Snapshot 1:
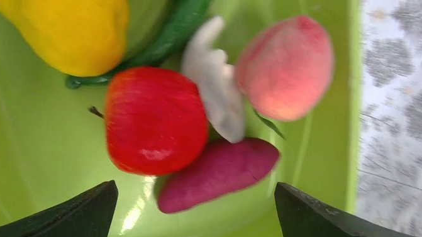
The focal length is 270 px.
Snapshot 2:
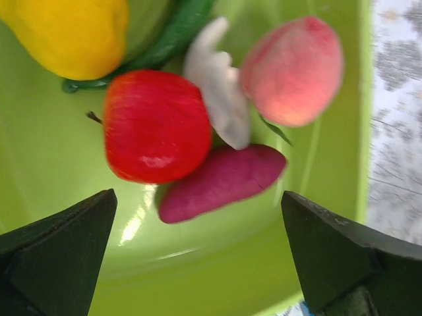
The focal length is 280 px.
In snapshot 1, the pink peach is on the right.
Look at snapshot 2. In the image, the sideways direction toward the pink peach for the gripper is right.
